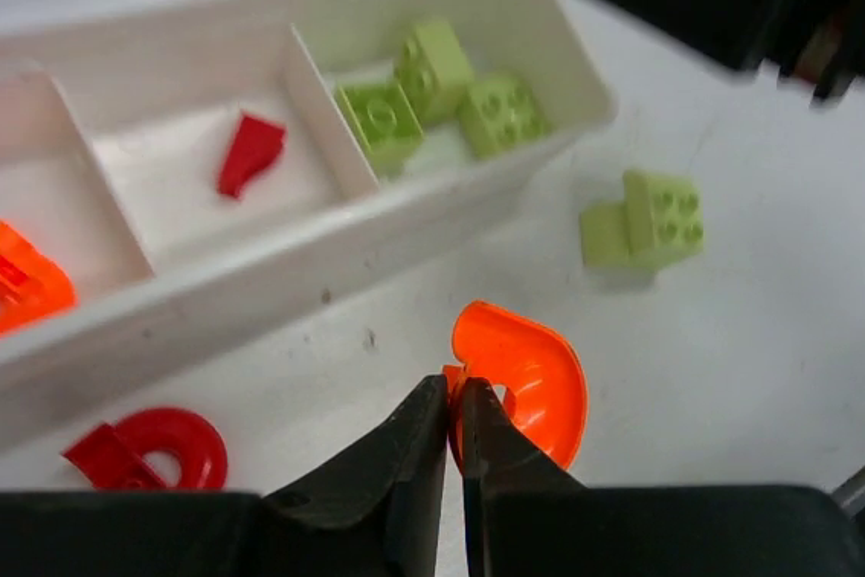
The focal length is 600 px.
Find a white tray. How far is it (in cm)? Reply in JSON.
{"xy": [119, 106], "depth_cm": 22.5}
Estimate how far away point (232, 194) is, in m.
0.243
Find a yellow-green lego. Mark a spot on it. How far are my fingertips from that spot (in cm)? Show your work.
Where the fingertips would meet: at (463, 389), depth ≈ 14.9 cm
Yellow-green lego: at (434, 72), depth ≈ 26.5 cm
Ahead = object depth − fingertip depth = 26.5 − 14.9 = 11.6 cm
Right of the fingertips ≈ -1.8 cm
Down from the fingertips ≈ -12.8 cm
Distance = √(ahead² + right² + down²) = √(11.6² + (-1.8)² + (-12.8)²) = 17.4 cm
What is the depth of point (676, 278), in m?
0.339
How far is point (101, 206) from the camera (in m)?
0.227
